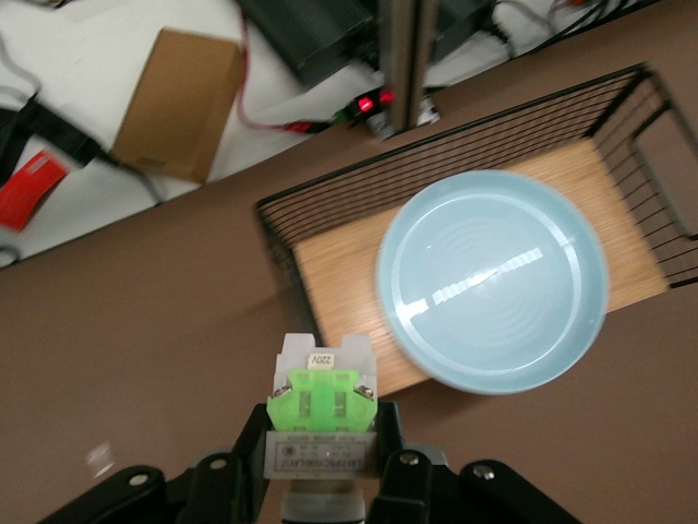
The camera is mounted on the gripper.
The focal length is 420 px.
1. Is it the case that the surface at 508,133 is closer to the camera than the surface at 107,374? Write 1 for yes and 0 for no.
1
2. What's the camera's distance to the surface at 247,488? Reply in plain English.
Its depth is about 12.0 cm.
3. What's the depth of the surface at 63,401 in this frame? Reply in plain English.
About 52.4 cm from the camera.
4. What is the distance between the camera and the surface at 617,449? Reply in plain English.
47.1 cm, roughly.
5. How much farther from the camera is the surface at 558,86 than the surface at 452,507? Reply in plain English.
Depth difference is 46.6 cm.
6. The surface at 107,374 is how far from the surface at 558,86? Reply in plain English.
They're about 70.3 cm apart.
